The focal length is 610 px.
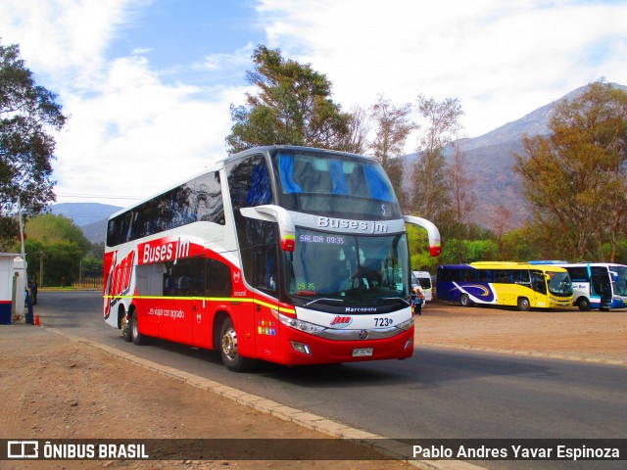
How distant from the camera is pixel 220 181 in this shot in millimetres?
12398

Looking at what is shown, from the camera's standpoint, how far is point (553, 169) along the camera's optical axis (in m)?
52.8

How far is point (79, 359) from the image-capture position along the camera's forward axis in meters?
13.1

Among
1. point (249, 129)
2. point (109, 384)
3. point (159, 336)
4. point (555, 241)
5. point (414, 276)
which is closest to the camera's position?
point (109, 384)

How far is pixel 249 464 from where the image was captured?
5.60 m

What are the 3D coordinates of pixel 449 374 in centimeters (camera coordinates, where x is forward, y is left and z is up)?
(1135, -252, -259)

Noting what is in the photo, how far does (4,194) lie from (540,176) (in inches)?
1661

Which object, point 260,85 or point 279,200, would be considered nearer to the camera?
point 279,200

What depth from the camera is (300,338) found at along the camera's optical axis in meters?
9.86

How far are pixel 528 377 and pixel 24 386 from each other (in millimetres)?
8496

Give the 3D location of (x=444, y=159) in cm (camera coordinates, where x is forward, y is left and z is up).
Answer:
(5581, -1194, 693)

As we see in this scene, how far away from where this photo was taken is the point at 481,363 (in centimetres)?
1302

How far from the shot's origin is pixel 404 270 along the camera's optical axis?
11.0 m

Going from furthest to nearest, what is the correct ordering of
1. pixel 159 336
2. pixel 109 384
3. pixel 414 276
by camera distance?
pixel 414 276, pixel 159 336, pixel 109 384

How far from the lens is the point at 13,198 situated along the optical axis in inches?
1592

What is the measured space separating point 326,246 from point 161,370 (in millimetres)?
3861

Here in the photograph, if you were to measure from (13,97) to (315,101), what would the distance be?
66.0 feet

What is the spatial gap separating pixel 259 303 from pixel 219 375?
184cm

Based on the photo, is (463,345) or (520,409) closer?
(520,409)

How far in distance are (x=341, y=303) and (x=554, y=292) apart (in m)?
32.9

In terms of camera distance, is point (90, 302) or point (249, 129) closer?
point (249, 129)

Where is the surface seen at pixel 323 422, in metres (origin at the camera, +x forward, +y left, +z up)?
(7.09, -0.12, -2.17)

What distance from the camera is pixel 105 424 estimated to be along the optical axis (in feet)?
23.2
